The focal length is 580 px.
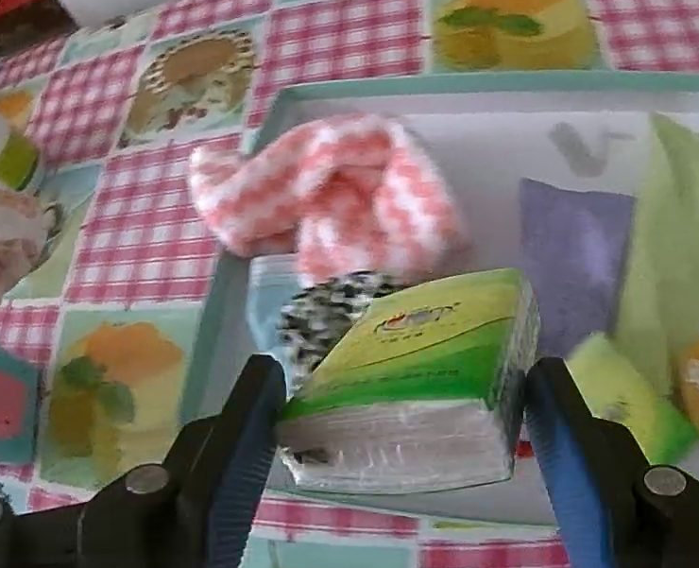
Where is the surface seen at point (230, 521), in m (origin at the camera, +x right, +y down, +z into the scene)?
(-0.019, 0.038, 0.085)

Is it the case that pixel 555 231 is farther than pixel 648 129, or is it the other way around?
pixel 648 129

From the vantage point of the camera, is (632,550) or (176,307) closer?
(632,550)

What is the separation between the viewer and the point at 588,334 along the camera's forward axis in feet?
0.77

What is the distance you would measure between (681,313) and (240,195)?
0.22 m

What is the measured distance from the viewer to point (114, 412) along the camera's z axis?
0.32 metres

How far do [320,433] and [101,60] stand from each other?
491 mm

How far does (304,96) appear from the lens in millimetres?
347

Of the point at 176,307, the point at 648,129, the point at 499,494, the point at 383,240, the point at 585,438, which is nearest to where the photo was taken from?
the point at 585,438

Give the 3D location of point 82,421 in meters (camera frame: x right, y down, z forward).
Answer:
(-0.164, 0.087, 0.325)

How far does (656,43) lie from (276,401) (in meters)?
0.34

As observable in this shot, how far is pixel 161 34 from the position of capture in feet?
1.52

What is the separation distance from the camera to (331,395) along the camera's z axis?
11.1cm

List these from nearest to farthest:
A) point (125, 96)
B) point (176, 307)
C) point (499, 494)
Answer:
1. point (499, 494)
2. point (176, 307)
3. point (125, 96)

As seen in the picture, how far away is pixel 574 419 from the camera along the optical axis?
9.5 cm

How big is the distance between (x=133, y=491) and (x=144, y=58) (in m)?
0.46

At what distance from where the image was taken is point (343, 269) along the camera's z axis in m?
0.27

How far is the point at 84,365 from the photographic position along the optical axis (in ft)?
1.12

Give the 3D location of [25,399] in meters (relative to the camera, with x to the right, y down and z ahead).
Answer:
(-0.209, 0.079, 0.328)

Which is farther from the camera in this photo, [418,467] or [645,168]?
[645,168]

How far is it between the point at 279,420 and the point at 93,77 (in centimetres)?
47.3

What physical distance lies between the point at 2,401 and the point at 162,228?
156mm

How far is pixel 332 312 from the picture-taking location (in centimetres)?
24.6
